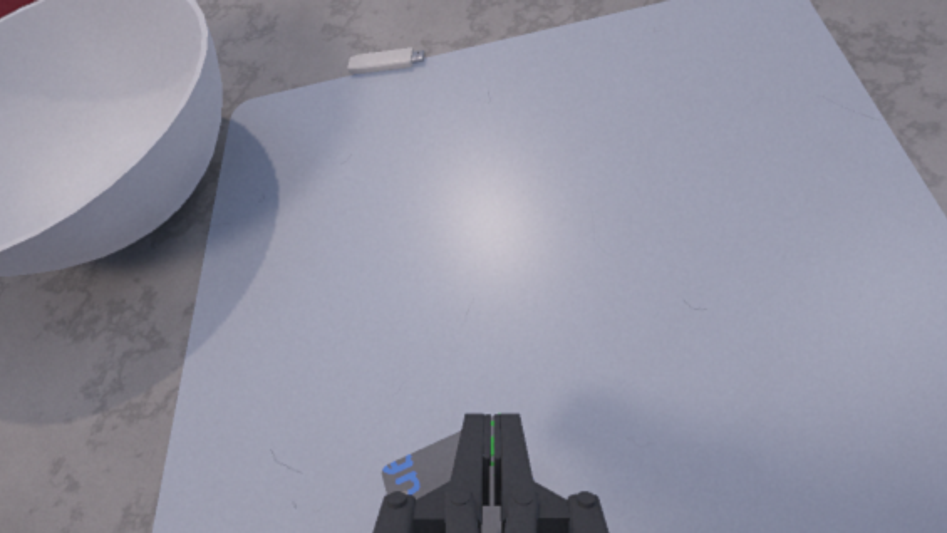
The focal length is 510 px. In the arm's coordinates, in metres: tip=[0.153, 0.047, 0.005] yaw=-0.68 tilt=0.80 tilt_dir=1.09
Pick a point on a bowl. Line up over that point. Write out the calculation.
Bowl: pixel (84, 126)
Going straight down, the gripper lands at: (508, 452)
Gap right in the image ≈ -0.263 m
Gap up in the image ≈ 0.203 m
Image right, in the arm's axes = (cos(yaw), sin(yaw)) = (cos(-0.68), sin(-0.68)) = (0.778, -0.629)
Image up, in the arm's axes = (-sin(yaw), cos(yaw)) = (0.629, 0.778)
Move = gap right * image right + gap up * image up = -0.263 * (0.778, -0.629) + 0.203 * (0.629, 0.778) = (-0.077, 0.323) m
Target = tip + move = (0.153, 0.047) + (-0.077, 0.323) = (0.076, 0.370) m
Length of the move = sqrt((-0.077)^2 + 0.323^2) = 0.332 m
Lined up before the move (within 0.02 m)? 0.332 >= 0.02, so no
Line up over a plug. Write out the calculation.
Plug: pixel (384, 61)
Going straight down, the gripper lands at: (508, 452)
Gap right in the image ≈ -0.073 m
Gap up in the image ≈ 0.227 m
Image right, in the arm's axes = (cos(yaw), sin(yaw)) = (cos(-0.68), sin(-0.68)) = (0.778, -0.629)
Image up, in the arm's axes = (-sin(yaw), cos(yaw)) = (0.629, 0.778)
Move = gap right * image right + gap up * image up = -0.073 * (0.778, -0.629) + 0.227 * (0.629, 0.778) = (0.086, 0.223) m
Target = tip + move = (0.153, 0.047) + (0.086, 0.223) = (0.239, 0.270) m
Length of the move = sqrt(0.086^2 + 0.223^2) = 0.239 m
Lined up before the move (within 0.02 m)? 0.239 >= 0.02, so no
